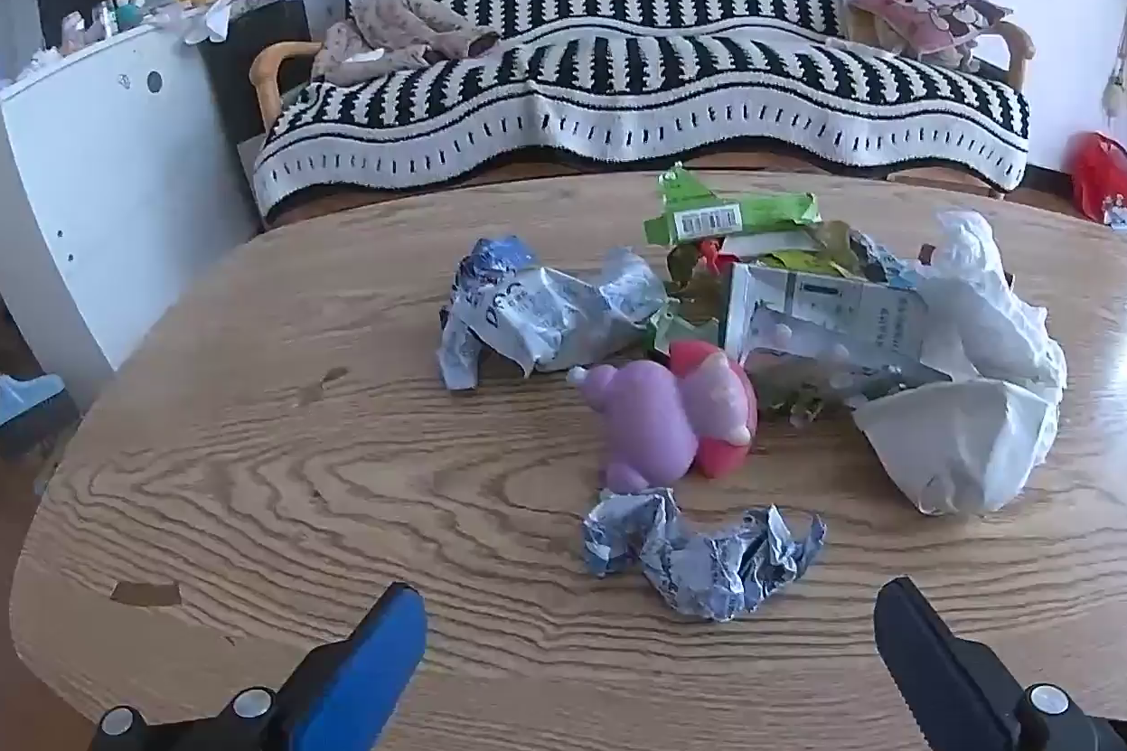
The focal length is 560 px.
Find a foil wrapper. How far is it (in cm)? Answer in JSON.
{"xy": [719, 576], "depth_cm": 18.6}
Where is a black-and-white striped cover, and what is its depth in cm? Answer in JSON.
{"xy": [684, 45], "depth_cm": 88.4}
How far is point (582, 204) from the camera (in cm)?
45.5
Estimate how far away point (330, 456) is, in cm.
26.9
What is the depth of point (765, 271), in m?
0.255
